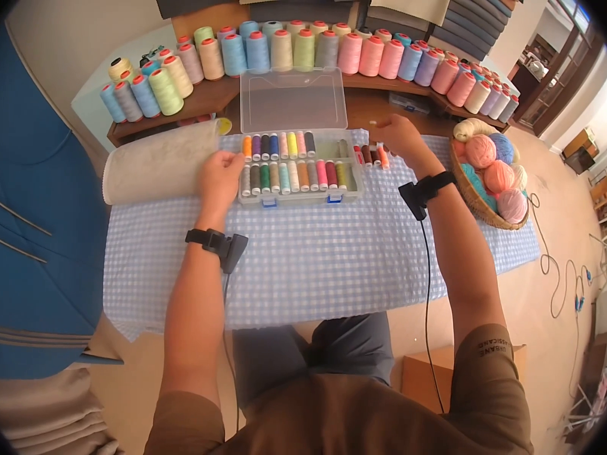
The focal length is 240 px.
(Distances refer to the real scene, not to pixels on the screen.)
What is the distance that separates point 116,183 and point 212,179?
0.246 meters

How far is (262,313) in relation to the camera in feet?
1.245

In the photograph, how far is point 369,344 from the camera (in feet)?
1.845

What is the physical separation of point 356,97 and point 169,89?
478mm

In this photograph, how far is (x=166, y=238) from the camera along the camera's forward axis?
411 mm

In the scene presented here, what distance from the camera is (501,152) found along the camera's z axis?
403 mm

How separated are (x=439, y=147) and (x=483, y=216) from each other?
0.236 m

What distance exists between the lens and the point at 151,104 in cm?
37.3

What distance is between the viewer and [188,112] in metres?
0.421

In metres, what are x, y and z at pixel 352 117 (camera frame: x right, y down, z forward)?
(0.127, -0.278, 0.537)

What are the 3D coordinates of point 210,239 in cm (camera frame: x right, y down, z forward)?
(-14.2, 1.9, 34.1)

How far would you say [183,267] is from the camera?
1.073 feet

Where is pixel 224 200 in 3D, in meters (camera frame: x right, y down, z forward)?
(-0.129, -0.044, 0.370)

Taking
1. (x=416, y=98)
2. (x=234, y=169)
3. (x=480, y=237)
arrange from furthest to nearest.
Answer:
(x=416, y=98), (x=234, y=169), (x=480, y=237)

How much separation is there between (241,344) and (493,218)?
0.754 meters

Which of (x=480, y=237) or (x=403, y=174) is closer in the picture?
(x=480, y=237)

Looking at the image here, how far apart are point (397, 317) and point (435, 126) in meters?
0.902

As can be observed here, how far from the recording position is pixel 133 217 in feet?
1.381

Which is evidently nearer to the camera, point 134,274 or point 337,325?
point 134,274

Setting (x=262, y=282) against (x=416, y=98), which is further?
(x=416, y=98)

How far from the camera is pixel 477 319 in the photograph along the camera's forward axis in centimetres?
23.8

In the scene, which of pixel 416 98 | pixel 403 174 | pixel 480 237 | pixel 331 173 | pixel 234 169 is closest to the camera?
pixel 480 237

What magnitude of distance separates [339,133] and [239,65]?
28.9 centimetres
